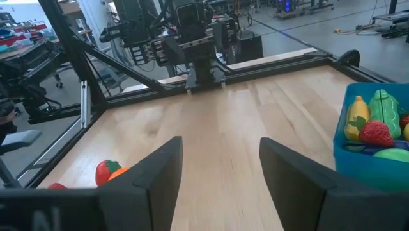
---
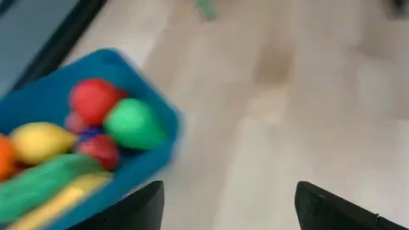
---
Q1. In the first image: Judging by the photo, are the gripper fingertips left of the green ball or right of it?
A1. left

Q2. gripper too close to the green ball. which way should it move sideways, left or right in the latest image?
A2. right

